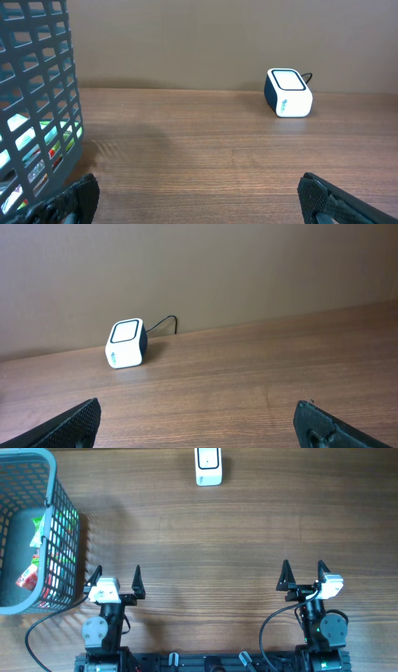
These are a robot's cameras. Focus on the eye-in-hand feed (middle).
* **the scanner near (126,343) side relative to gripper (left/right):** Left.
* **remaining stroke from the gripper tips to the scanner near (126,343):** 37.3 cm.
